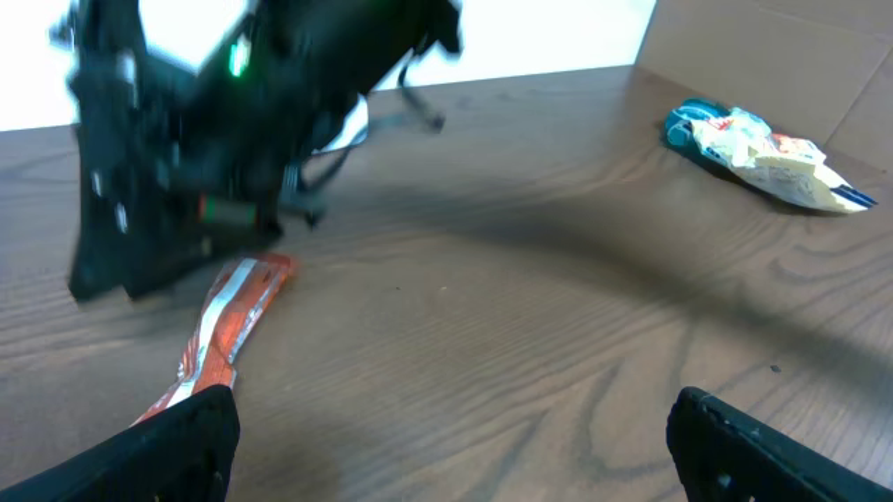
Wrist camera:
### Current distance from fingertips to the red packet at column 253, row 276?
1) 0.30 m
2) 0.17 m
3) 0.10 m
1) 0.30 m

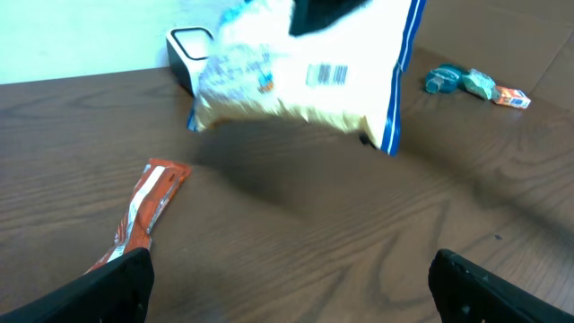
### Current distance from fingertips to the orange packet at column 166, row 173?
1) 0.20 m
2) 0.30 m
3) 0.46 m
4) 0.13 m
2) 0.30 m

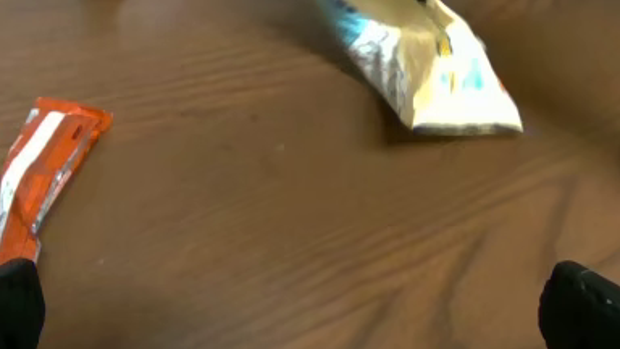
### Current distance from fingertips to the orange packet at column 63, row 128?
1) 0.18 m
2) 0.11 m
3) 0.07 m
4) 0.30 m
4) 0.30 m

